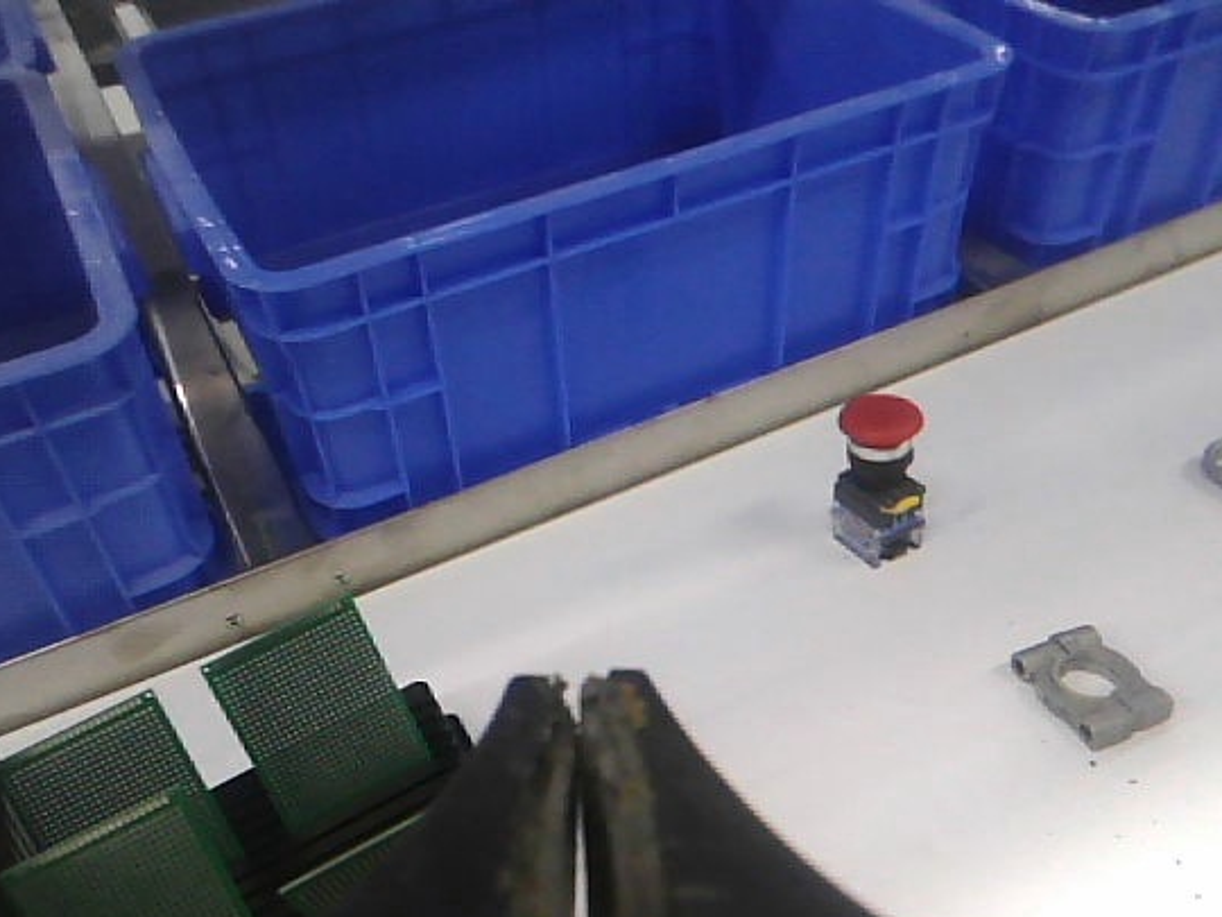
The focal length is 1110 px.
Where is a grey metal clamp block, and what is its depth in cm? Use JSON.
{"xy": [1105, 718], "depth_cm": 44.1}
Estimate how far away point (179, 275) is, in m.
0.78
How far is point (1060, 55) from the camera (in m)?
0.63
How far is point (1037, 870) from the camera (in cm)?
40.5
